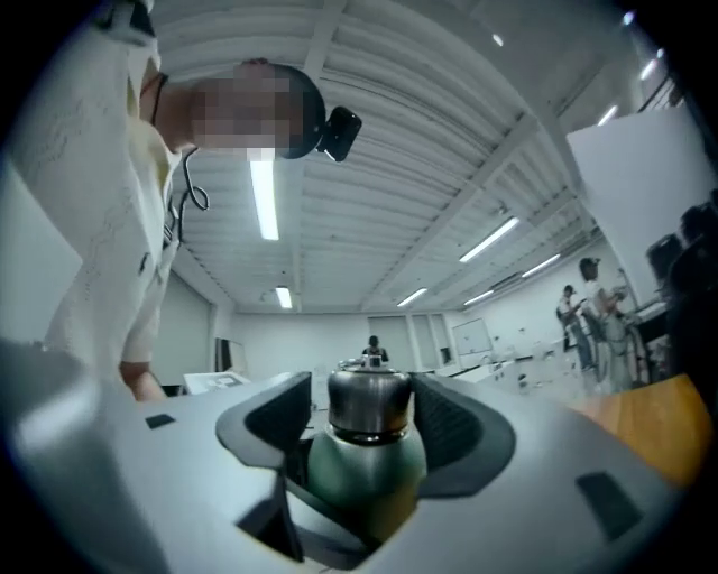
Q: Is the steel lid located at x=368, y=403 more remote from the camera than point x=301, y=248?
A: No.
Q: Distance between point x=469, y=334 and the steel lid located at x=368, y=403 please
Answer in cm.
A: 434.7 centimeters.
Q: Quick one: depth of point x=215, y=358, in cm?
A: 260.3 centimeters.
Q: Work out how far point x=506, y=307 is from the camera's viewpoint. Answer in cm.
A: 354.3 centimeters.
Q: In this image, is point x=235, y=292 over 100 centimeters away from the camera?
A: Yes.
